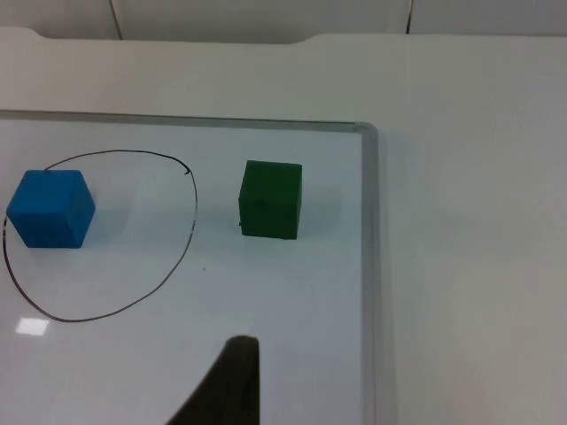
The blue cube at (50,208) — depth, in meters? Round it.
0.45 m

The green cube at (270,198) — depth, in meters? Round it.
0.45 m

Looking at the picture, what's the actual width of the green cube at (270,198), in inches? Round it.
2 in

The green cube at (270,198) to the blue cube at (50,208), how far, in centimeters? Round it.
18 cm

